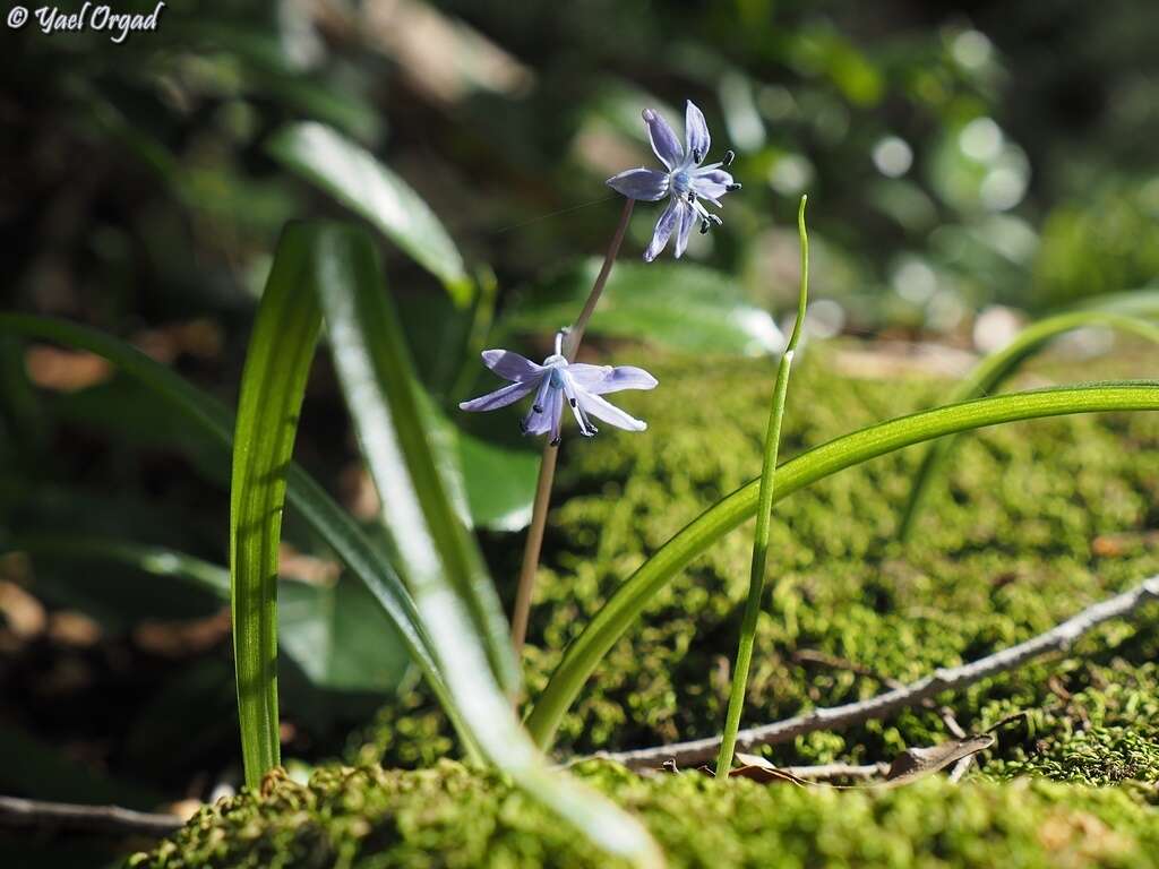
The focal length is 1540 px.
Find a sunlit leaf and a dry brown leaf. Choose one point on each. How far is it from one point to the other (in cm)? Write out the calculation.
Sunlit leaf: at (267, 489), depth ≈ 23.8 cm
Dry brown leaf: at (933, 759), depth ≈ 26.5 cm
Offset across the image ≈ 11.9 cm
Depth offset = 26.5 - 23.8 = 2.7 cm
Total distance = √(offset across the image² + depth offset²) = √(11.9² + 2.7²) = 12.2 cm
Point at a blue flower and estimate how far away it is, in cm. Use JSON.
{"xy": [561, 390], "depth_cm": 25.6}
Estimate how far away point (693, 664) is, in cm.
32.1
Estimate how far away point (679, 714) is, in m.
0.309
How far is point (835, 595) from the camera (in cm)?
33.5
